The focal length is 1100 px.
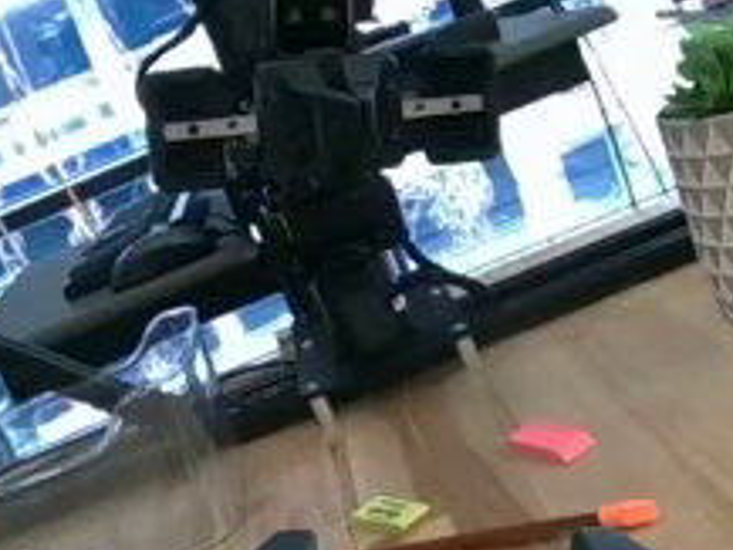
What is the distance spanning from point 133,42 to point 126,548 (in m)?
2.760

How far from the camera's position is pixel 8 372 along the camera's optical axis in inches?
29.81

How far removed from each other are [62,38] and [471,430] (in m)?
2.802

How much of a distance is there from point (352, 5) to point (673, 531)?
0.334 m

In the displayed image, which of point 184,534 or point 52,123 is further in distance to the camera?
point 52,123

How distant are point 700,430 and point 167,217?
31.80 inches

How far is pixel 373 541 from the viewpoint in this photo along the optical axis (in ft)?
1.819

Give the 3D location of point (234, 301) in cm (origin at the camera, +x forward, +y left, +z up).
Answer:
(108.5, 12.9, -2.9)

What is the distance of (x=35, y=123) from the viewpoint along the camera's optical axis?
10.561ft

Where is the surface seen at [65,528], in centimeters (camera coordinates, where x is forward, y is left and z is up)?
(60.7, 17.0, -14.3)

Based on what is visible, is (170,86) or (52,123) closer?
(170,86)

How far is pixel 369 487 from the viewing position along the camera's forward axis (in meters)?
0.613

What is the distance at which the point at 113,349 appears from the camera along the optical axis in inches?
44.79

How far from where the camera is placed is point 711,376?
1.934 ft

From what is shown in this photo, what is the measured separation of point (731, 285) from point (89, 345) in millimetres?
715

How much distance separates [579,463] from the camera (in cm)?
54.8

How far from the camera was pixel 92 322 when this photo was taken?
114.1 cm

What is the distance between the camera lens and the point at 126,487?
23.97 inches

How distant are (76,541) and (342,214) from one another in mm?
274

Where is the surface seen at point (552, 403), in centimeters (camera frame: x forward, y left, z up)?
(63.4, -10.7, -7.5)
